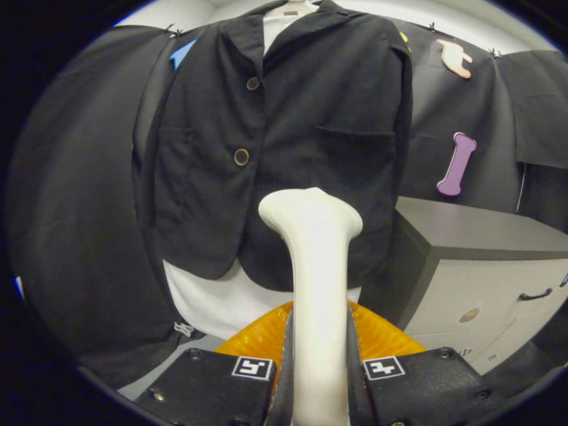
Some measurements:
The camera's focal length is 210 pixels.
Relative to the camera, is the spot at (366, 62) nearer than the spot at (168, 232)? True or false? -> true
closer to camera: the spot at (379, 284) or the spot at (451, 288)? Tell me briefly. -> The spot at (451, 288) is the nearer one.
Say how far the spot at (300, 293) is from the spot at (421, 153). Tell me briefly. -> I'd say 716 mm.
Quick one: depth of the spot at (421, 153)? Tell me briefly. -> Its depth is about 591 mm.
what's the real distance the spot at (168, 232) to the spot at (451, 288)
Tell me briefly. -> That's roughly 401 mm.
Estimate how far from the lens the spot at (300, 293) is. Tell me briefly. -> It's about 117 mm away.
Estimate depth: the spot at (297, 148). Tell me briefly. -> It's roughly 254 mm from the lens.
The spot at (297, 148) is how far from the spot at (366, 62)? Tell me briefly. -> ~188 mm
